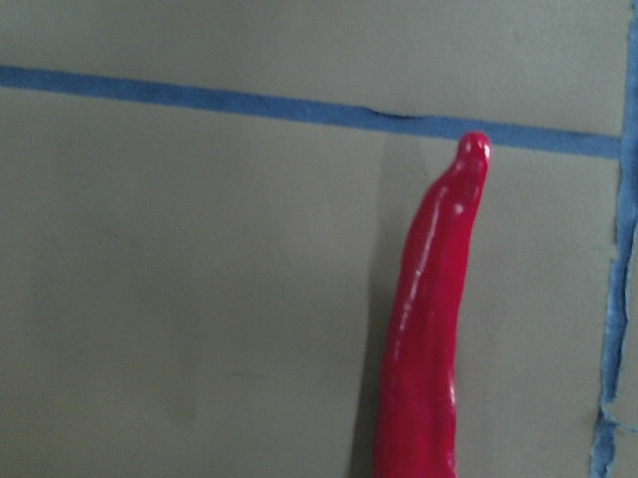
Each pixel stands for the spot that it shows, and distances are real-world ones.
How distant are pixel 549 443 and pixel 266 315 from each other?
0.122 meters

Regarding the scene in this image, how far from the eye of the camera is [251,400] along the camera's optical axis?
18.8 cm

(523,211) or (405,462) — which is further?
(523,211)

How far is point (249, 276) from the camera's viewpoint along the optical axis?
192mm

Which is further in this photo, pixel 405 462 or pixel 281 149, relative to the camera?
pixel 281 149

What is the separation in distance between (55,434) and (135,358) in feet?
0.146

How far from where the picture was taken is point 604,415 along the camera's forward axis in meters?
0.180

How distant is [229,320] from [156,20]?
0.135 metres

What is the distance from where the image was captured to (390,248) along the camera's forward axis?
19.1 centimetres

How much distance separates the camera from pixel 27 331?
193mm

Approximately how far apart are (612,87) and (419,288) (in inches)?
4.81

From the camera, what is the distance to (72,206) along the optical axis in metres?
0.197

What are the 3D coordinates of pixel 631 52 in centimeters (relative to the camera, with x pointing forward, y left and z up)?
(19.5, -13.2, 8.0)

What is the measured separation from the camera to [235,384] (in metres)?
0.189

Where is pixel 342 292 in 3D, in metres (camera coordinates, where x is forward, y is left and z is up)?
(0.190, -0.009, -0.021)

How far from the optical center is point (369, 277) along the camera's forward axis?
0.190 metres

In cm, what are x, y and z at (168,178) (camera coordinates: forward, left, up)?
(19.7, 6.4, 2.7)

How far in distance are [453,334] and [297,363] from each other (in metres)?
0.063

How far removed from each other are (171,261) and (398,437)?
0.113 m

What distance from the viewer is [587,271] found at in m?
0.186

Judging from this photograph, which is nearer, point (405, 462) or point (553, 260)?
point (405, 462)
